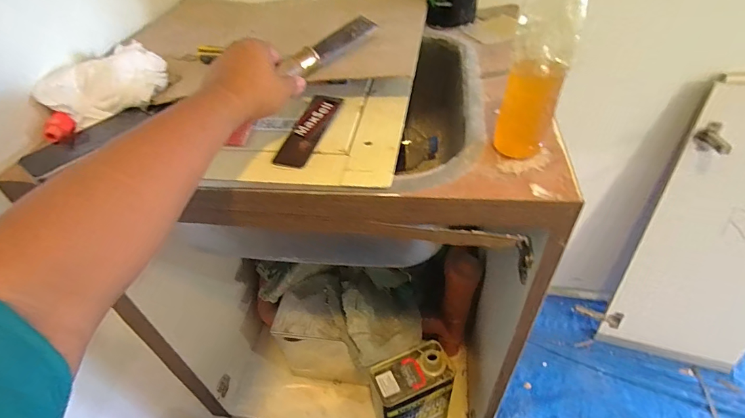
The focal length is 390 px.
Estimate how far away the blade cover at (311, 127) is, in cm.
47.2
